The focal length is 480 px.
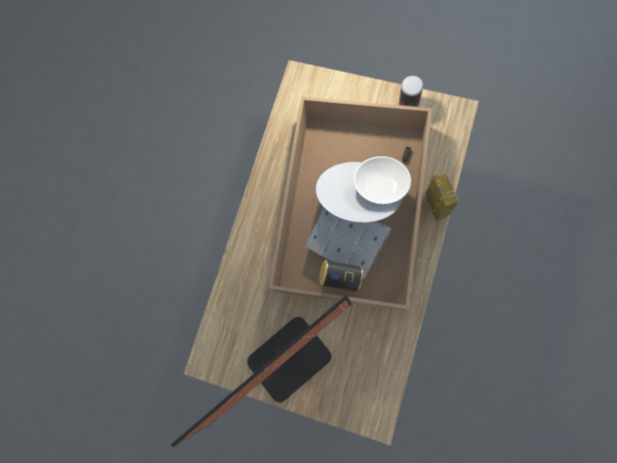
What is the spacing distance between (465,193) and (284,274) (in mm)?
1122

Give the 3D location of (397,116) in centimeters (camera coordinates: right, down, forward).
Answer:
(27.8, -36.0, 148.6)

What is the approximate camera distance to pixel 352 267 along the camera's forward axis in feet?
4.418

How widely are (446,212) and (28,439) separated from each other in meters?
2.158

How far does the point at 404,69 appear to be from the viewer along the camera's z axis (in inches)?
93.30

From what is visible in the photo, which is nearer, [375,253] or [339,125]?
[375,253]

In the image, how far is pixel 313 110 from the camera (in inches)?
60.71

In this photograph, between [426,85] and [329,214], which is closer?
[329,214]

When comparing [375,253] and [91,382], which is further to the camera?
[91,382]

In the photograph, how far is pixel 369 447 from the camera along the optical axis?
204.2 centimetres

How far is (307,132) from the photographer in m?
1.579

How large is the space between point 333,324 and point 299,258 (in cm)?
22.8

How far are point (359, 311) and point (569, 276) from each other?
1.179m

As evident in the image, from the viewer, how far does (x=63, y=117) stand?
8.339 feet

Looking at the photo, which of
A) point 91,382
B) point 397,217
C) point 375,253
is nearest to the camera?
point 375,253

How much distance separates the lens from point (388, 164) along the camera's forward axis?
1445 millimetres

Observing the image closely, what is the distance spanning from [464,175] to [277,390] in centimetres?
136.9

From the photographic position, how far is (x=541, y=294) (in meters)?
2.085

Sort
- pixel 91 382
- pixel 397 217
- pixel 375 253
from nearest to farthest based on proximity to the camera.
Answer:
pixel 375 253, pixel 397 217, pixel 91 382

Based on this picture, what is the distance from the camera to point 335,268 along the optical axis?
1.329 meters

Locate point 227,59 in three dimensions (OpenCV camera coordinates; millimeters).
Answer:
(-427, -904, 2498)

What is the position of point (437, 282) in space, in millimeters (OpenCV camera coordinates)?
(582, 231, 2146)

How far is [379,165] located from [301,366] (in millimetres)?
648
